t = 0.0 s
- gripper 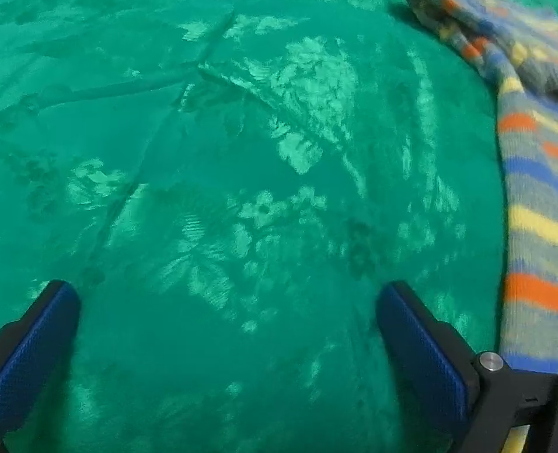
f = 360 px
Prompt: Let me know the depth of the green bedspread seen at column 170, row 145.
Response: 5.5 inches

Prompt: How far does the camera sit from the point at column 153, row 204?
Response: 4.9 inches

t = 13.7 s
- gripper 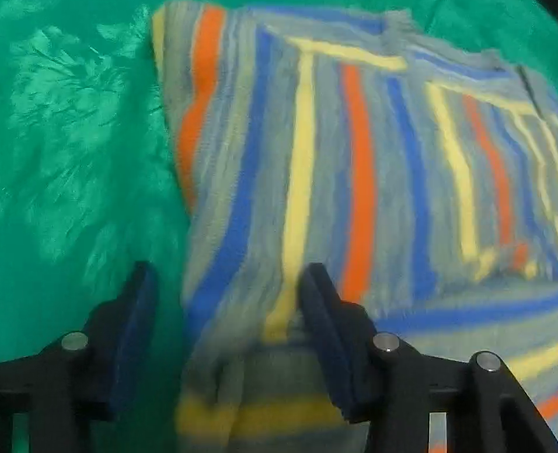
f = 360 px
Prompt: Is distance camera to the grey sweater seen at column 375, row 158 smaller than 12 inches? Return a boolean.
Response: true

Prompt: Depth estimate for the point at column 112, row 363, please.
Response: 2.7 inches

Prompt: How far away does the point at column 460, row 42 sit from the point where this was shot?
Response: 9.6 inches

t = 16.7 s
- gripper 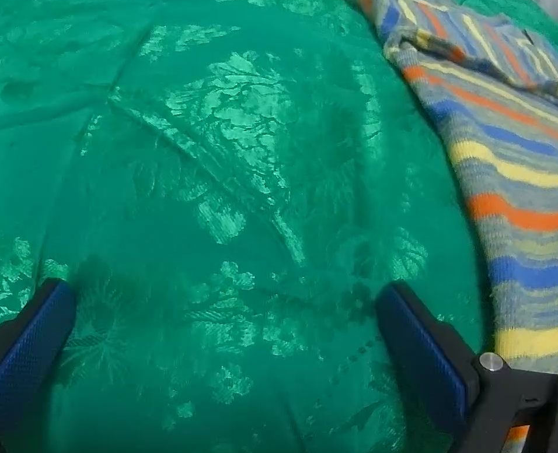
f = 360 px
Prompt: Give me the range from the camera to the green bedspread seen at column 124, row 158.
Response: 4.8 inches

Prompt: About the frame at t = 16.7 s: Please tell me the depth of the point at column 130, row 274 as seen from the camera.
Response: 3.9 inches

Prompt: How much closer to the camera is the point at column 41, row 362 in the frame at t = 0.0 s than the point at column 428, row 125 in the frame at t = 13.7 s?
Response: 3.5 inches

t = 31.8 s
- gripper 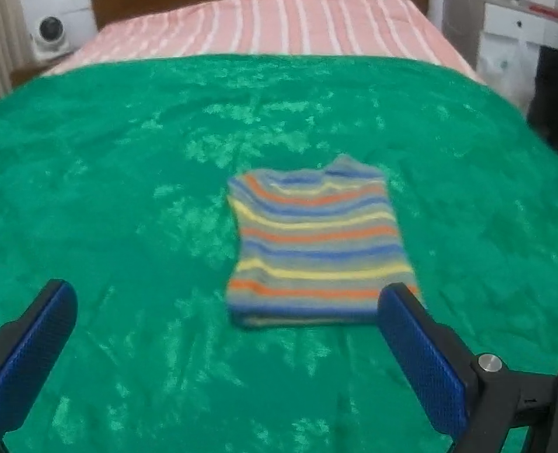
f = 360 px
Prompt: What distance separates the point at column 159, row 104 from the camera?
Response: 29.6 inches

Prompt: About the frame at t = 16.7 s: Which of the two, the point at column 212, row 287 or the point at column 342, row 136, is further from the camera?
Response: the point at column 342, row 136

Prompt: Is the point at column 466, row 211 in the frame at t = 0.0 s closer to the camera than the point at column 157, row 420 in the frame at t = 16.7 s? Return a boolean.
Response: false

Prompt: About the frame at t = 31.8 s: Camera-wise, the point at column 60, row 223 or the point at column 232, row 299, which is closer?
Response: the point at column 232, row 299

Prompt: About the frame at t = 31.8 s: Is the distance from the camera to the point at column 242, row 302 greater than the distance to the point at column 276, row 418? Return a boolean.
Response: true

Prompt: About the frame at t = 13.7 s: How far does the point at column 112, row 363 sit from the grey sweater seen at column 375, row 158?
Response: 4.8 inches

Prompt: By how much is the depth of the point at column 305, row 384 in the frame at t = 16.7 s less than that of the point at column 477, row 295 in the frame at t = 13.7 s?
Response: 1.8 inches

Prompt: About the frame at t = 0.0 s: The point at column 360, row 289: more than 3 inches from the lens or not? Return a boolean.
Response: true

